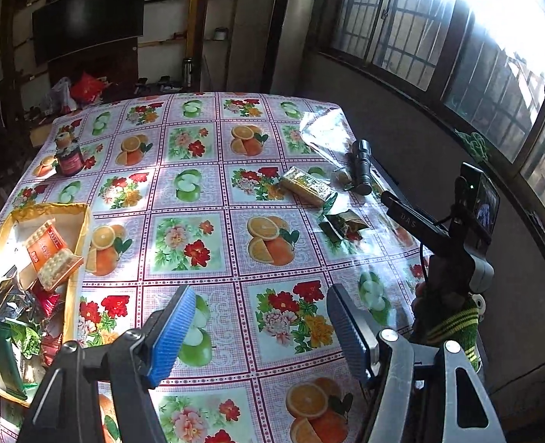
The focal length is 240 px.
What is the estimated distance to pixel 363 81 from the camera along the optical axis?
1278 mm

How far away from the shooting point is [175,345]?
0.086 m

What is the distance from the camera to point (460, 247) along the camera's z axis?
171 millimetres

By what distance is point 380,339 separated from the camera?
2.93 inches

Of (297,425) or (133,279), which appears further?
(133,279)

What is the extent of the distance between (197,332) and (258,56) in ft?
7.506

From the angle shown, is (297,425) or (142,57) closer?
(297,425)

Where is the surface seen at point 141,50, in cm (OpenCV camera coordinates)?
(-120.0, -163.8, 152.1)

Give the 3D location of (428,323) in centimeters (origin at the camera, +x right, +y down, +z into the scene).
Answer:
(17.6, 11.1, 20.3)

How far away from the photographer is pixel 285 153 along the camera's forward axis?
0.470 metres

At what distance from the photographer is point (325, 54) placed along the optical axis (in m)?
1.567

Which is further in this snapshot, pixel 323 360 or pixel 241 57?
pixel 241 57

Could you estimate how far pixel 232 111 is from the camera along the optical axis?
0.504m

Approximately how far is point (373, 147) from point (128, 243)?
1408 mm

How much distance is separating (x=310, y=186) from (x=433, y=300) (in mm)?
272

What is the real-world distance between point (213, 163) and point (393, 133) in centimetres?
114.1

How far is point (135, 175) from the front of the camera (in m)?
0.374

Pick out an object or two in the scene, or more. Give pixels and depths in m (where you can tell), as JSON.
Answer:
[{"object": "striped knit glove", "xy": [450, 321]}, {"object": "crumpled clear plastic sheet", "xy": [324, 129]}, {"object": "orange cracker pack", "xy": [52, 254]}, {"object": "yellow box", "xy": [79, 244], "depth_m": 0.224}, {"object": "dark jar", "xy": [69, 158], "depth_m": 0.319}]
